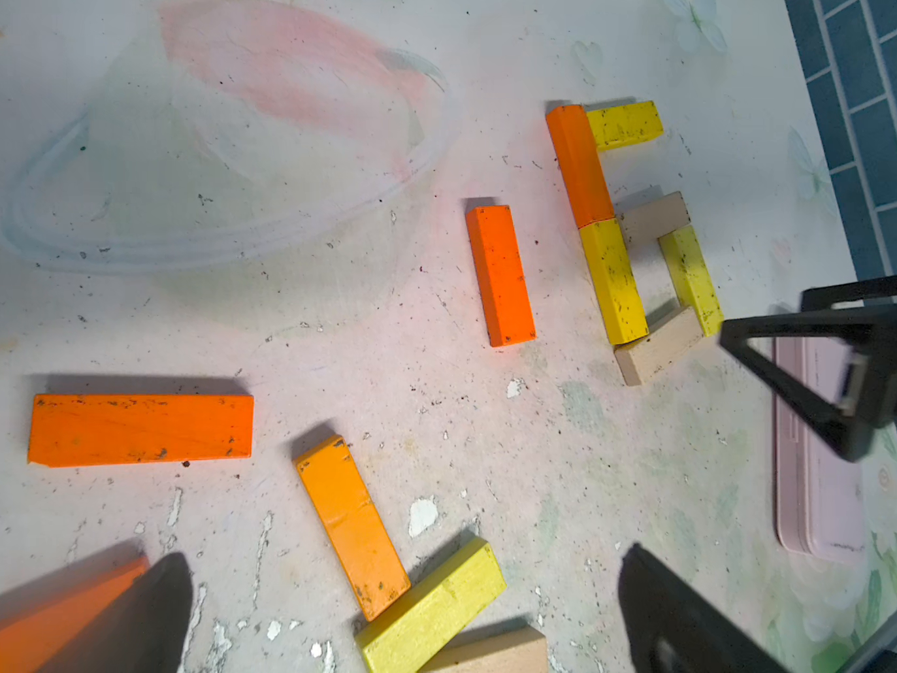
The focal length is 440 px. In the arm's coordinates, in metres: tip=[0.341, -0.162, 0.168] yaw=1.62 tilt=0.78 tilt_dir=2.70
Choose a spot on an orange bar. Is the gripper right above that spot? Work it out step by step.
Orange bar: at (85, 429)
Going straight down, the gripper lands at: (280, 465)
Error right in the picture ≈ -0.086 m
Error up in the picture ≈ 0.020 m
Picture right, in the arm's axes = (cos(yaw), sin(yaw)) = (cos(1.62), sin(1.62)) = (-0.049, 0.999)
Picture up, in the arm's axes = (-sin(yaw), cos(yaw)) = (-0.999, -0.049)
Move = error right · picture right + error up · picture up = -0.086 · (-0.049, 0.999) + 0.020 · (-0.999, -0.049) = (-0.016, -0.087) m
Goal = tip + move = (0.341, -0.162) + (-0.016, -0.087) = (0.325, -0.249) m
Distance to move = √((-0.016)² + (-0.087)²) = 0.088 m
Lined up (within 0.02 m)? 0.088 ≥ 0.02, so no
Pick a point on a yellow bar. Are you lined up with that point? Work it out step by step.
Yellow bar: at (681, 249)
Going straight down, the gripper lands at: (280, 465)
Error right in the picture ≈ 0.323 m
Error up in the picture ≈ 0.148 m
Picture right, in the arm's axes = (cos(yaw), sin(yaw)) = (cos(1.62), sin(1.62)) = (-0.049, 0.999)
Picture up, in the arm's axes = (-sin(yaw), cos(yaw)) = (-0.999, -0.049)
Move = error right · picture right + error up · picture up = 0.323 · (-0.049, 0.999) + 0.148 · (-0.999, -0.049) = (-0.164, 0.315) m
Goal = tip + move = (0.341, -0.162) + (-0.164, 0.315) = (0.177, 0.153) m
Distance to move = √((-0.164)² + 0.315²) = 0.355 m
Lined up (within 0.02 m)? 0.355 ≥ 0.02, so no
